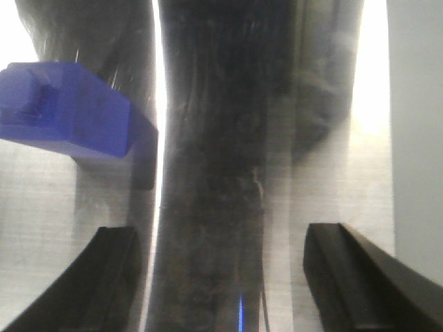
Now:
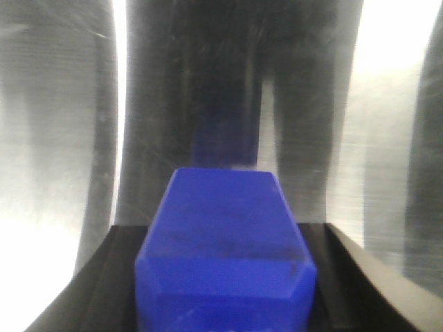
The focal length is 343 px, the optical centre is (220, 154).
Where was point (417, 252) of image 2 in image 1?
[270, 164]
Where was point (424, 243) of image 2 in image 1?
[275, 156]
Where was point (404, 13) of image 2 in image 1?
out of view
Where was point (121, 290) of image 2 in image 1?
on the gripper
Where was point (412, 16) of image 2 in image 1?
out of view
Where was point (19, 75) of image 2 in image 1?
out of view
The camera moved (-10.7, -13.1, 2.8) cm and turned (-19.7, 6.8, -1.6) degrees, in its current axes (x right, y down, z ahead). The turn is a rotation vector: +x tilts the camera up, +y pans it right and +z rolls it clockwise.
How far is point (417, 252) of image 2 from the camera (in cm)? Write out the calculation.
Match in image 1: (270, 164)
Lens distortion: small
Without the rotation = (270, 164) rotated by (19.7, -6.8, 1.6) degrees = (231, 44)
Parallax in y = 44 - 252 = -208 px
Pixels from centre = 44 - 154 = -110 px
Depth = (focal length × move down - pixels from centre × move ahead) / parallax = (343 × (-13.1) - (-110) × 2.8) / (-208) = (-4493.3 - (-308)) / (-208) = -4185.3 / (-208) = 20.1 cm
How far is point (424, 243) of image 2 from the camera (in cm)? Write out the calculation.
Match in image 1: (275, 156)
Lens distortion: small
Without the rotation = (275, 156) rotated by (19.7, -6.8, 1.6) degrees = (237, 35)
Parallax in y = 35 - 243 = -208 px
Pixels from centre = 35 - 154 = -119 px
Depth = (focal length × move down - pixels from centre × move ahead) / parallax = (343 × (-13.1) - (-119) × 2.8) / (-208) = (-4493.3 - (-333.2)) / (-208) = -4160.1 / (-208) = 20.0 cm
